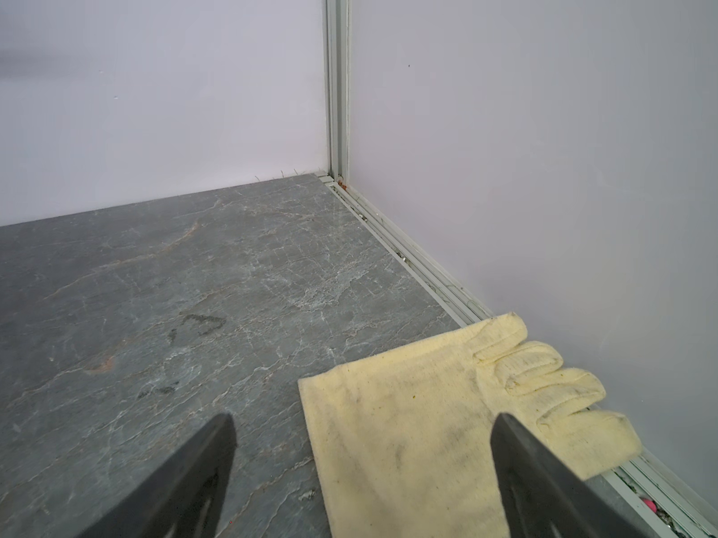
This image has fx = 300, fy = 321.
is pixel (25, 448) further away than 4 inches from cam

yes

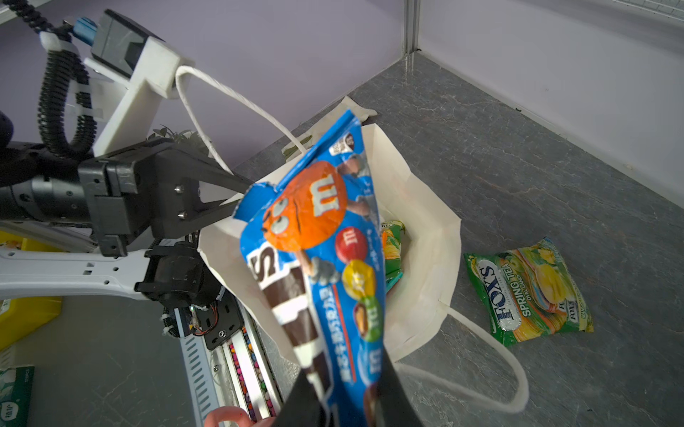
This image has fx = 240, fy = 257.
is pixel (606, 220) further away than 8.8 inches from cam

yes

